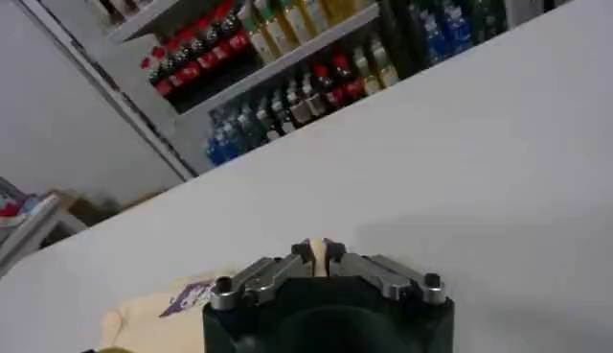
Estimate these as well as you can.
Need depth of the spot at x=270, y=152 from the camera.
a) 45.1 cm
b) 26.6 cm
a
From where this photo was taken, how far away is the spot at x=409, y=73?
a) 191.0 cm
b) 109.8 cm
b
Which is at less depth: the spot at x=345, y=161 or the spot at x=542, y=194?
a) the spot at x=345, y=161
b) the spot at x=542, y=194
b
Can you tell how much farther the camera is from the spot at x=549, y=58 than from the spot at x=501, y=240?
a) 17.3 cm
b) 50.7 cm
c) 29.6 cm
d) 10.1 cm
d
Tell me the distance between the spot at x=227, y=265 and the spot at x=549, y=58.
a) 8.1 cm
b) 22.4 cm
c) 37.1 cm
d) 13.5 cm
c
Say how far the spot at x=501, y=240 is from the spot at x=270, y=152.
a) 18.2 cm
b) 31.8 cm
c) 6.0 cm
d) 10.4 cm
b
